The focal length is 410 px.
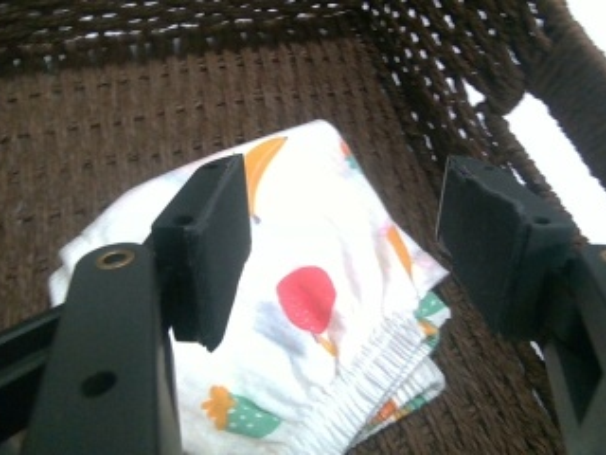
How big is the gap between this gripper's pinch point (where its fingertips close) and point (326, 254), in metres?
0.093

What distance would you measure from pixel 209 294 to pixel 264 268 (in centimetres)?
10.8

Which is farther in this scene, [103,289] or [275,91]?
[275,91]

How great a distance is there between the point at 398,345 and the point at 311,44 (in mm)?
208

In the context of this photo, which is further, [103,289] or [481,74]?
[481,74]

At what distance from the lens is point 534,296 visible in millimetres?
82

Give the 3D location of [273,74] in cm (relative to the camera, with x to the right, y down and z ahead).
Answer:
(-1.9, -9.8, 26.3)

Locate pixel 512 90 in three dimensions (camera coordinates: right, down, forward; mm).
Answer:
(96, -63, 184)

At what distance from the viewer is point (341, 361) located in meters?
0.177

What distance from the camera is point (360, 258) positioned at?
20.0 cm

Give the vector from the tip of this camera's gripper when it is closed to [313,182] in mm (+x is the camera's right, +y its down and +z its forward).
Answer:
(-3, -18, 104)

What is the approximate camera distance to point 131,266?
0.250 ft

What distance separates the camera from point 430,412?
7.31 inches

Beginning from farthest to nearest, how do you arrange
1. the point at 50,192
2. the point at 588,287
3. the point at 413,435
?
the point at 50,192, the point at 413,435, the point at 588,287

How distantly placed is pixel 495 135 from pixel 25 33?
0.259 metres

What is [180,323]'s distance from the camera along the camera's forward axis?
8.6 centimetres

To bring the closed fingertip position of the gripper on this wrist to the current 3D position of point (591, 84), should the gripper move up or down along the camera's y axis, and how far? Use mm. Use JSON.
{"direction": "up", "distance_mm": 49}

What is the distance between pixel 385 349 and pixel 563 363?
0.355ft

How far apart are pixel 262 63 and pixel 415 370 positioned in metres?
0.205

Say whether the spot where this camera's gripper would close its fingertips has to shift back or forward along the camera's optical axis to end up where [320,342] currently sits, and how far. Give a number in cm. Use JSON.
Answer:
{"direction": "forward", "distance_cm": 7.3}

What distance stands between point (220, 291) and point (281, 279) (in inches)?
3.98

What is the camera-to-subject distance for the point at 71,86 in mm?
235

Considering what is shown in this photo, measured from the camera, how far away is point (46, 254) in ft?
0.628

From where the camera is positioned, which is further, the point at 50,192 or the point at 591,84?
the point at 50,192

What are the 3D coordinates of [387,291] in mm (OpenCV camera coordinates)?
(40, 30, 195)

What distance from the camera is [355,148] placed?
24.6cm

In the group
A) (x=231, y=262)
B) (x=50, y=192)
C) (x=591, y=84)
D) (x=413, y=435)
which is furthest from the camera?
(x=50, y=192)
